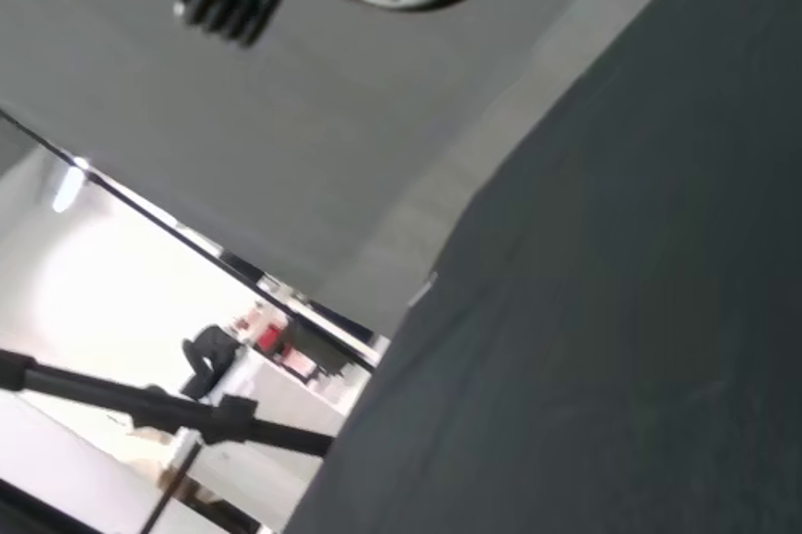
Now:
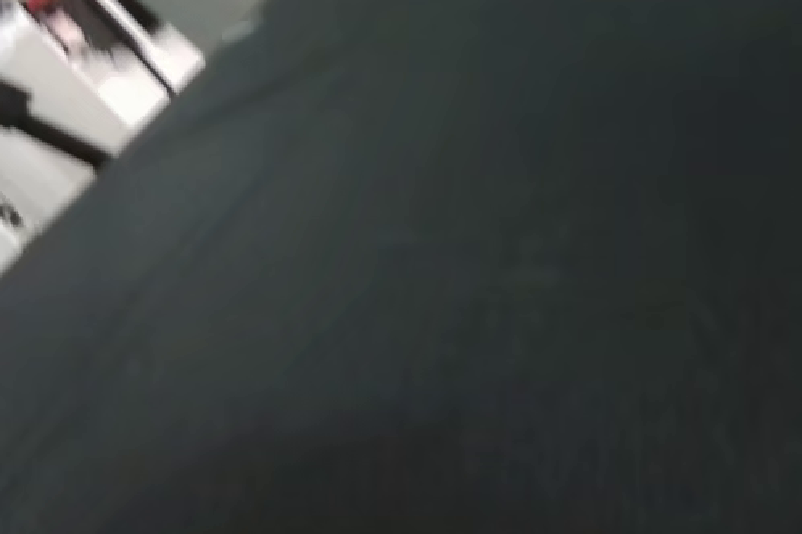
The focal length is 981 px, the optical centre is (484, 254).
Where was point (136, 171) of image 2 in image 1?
[357, 437]
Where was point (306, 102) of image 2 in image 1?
[483, 323]
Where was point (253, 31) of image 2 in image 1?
[431, 286]
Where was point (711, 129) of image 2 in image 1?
out of view
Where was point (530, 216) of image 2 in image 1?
[696, 336]
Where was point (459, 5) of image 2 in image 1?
[596, 190]
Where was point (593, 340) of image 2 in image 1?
[783, 424]
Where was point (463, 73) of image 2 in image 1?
[610, 242]
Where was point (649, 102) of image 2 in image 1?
[782, 193]
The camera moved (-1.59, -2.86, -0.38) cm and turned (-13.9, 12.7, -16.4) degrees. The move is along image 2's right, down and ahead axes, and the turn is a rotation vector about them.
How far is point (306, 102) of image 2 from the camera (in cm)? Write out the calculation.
In image 1: (483, 323)
Lens distortion: small
Without the rotation = (483, 323) rotated by (13.9, -12.7, 16.4) degrees = (277, 49)
Shift in y = 49 - 102 = -53 px
Pixels from centre = 49 - 254 = -205 px
Depth = (focal length · move down - pixels from centre · move ahead) / shift = (981 · (-2.86) - (-205) · (-0.38)) / (-53) = (-2805.66 - 77.9) / (-53) = -2883.56 / (-53) = 54.4 cm
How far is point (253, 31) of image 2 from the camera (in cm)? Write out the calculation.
In image 1: (431, 286)
Lens distortion: small
Without the rotation = (431, 286) rotated by (13.9, -12.7, 16.4) degrees = (233, -6)
Shift in y = -6 - 31 = -37 px
Pixels from centre = -6 - 254 = -260 px
Depth = (focal length · move down - pixels from centre · move ahead) / shift = (981 · (-2.86) - (-260) · (-0.38)) / (-37) = (-2805.66 - 98.8) / (-37) = -2904.46 / (-37) = 78.5 cm
